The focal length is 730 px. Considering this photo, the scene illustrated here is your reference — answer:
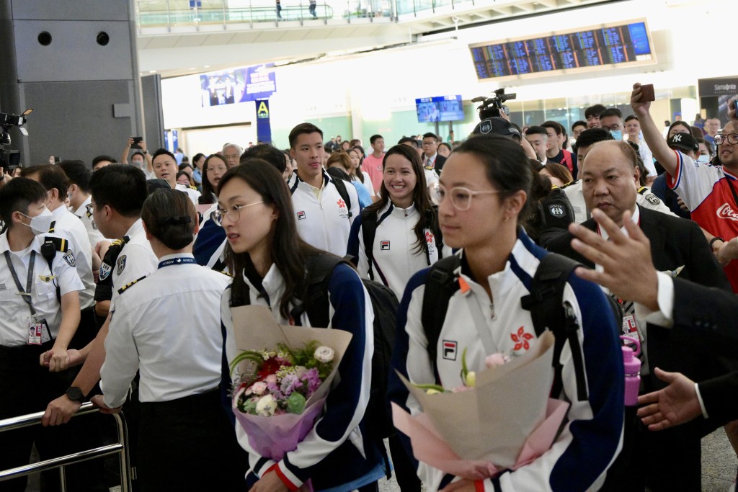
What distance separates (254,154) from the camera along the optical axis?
502 cm

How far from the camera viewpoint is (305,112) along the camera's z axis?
2748 cm

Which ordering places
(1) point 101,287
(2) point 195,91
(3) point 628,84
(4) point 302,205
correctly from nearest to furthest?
(1) point 101,287 → (4) point 302,205 → (3) point 628,84 → (2) point 195,91

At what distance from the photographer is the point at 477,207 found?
181 centimetres

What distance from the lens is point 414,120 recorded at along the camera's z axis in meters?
24.3

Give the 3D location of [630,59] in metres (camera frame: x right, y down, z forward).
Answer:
(6.47, -4.62, 18.14)

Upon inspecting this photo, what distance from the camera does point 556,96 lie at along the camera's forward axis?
2045 centimetres

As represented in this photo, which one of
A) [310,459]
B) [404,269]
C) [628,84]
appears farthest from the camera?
[628,84]

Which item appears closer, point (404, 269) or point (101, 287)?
point (101, 287)

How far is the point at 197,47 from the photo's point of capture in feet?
70.5

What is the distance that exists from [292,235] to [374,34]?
72.6ft

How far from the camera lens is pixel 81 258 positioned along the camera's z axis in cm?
427

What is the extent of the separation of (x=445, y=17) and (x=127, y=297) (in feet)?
70.6

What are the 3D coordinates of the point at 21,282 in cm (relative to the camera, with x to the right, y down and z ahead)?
(-180, 19, 381)

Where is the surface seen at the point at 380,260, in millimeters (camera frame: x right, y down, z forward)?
(68, 82, 4160)

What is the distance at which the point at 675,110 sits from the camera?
17.7m

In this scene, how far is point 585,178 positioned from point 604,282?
54.2 inches

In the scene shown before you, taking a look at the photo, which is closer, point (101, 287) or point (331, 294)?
point (331, 294)

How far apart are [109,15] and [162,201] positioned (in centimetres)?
904

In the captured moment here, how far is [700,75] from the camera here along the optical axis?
17.1 metres

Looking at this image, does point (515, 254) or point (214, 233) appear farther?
point (214, 233)

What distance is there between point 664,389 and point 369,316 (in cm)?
89

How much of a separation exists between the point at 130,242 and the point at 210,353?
0.92m
